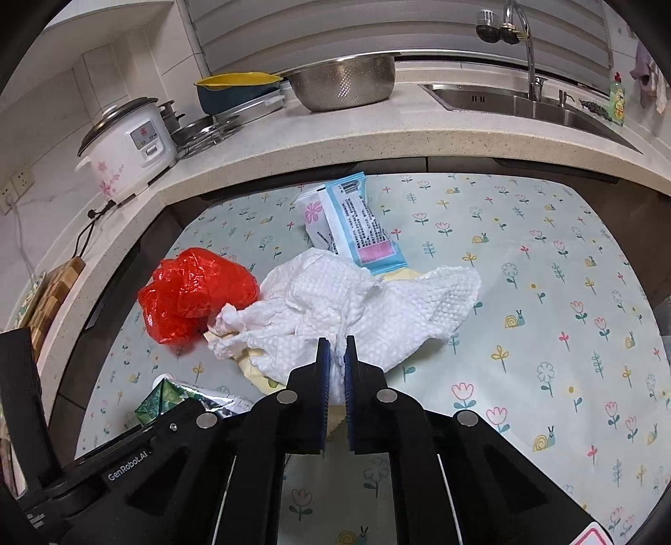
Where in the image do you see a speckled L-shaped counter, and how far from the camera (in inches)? (336,138), 13 inches
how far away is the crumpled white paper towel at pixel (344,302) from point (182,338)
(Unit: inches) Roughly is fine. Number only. 6
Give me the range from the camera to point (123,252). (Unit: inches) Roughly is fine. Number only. 14
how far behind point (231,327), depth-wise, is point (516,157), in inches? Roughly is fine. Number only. 5
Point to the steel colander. (342,82)
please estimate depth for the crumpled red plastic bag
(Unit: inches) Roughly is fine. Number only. 7
